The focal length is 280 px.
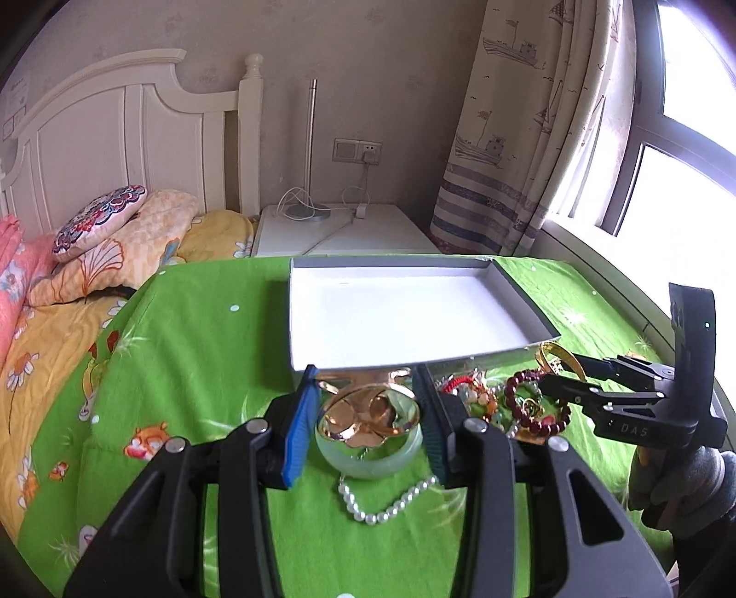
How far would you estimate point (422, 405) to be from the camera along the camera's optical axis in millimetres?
98

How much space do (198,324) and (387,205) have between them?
3.045 ft

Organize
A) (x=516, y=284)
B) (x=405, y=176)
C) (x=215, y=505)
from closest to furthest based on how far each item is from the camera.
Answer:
(x=215, y=505), (x=516, y=284), (x=405, y=176)

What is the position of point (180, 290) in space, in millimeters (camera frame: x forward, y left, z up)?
(300, 235, 17)

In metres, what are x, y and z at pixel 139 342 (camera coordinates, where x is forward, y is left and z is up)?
(0.225, 0.239, -0.040)

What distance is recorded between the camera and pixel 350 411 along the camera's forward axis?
0.10 metres

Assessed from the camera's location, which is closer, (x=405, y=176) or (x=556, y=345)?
(x=556, y=345)

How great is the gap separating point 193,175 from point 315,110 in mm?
469

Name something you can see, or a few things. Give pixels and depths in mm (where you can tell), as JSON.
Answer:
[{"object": "tray", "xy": [295, 322]}, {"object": "jade bangle", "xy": [370, 458]}, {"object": "slick gold brooch", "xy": [368, 416], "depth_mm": 102}]

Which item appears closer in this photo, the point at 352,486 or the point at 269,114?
the point at 352,486

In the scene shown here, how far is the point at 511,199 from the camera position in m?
0.71

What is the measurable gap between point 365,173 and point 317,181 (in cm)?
17.7

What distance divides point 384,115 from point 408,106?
9.9 centimetres

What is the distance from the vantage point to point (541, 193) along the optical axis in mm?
554

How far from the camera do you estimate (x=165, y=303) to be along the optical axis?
278 millimetres

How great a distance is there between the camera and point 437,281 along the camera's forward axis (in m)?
0.37

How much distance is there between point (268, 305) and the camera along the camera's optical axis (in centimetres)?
30.2

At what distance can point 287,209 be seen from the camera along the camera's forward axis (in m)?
0.90
